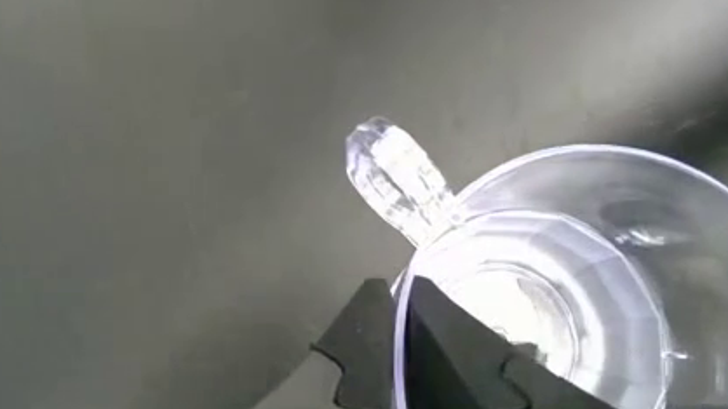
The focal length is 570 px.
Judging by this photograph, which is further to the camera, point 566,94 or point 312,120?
point 566,94

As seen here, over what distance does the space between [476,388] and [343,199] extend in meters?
0.19

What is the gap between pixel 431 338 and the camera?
0.08 m

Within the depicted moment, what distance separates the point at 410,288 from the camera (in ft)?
0.33

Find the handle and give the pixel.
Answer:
[387,174]

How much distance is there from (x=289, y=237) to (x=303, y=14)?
0.11 meters

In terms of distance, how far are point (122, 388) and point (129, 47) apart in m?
0.14

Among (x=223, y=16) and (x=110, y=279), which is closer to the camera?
(x=110, y=279)

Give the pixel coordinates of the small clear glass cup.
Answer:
(598, 307)

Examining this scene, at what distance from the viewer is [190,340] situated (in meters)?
0.22

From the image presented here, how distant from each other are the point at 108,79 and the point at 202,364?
128 millimetres

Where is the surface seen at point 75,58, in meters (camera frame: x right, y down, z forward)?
(-0.125, -0.064, 0.239)

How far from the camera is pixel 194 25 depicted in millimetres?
254

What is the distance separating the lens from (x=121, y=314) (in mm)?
217

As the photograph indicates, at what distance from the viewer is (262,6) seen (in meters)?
0.26

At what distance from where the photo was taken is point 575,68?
0.29 m

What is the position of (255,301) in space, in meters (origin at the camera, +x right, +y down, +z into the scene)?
(-0.045, 0.040, 0.229)

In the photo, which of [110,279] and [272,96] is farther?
[272,96]

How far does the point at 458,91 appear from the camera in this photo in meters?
0.27
